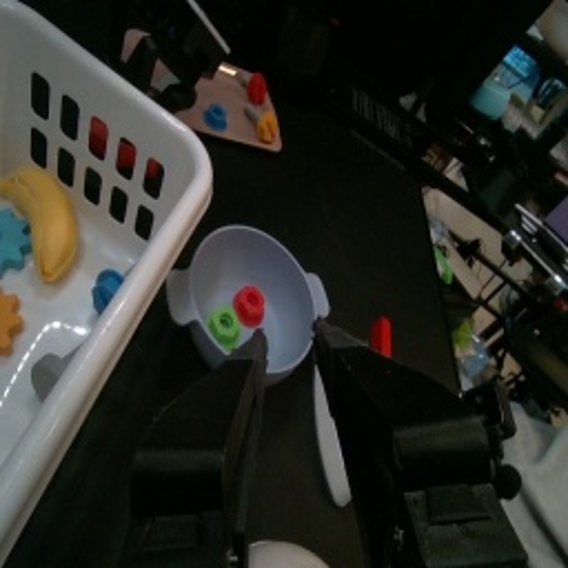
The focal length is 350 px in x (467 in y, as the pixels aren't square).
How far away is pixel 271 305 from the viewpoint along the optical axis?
0.354 meters

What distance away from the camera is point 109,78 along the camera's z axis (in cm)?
24.7

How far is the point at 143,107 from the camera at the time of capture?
25.0 centimetres

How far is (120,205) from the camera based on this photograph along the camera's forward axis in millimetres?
316

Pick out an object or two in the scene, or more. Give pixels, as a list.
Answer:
- bowl (251, 313)
- ketchup (380, 336)

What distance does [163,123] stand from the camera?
0.252 m

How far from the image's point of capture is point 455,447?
0.062 m
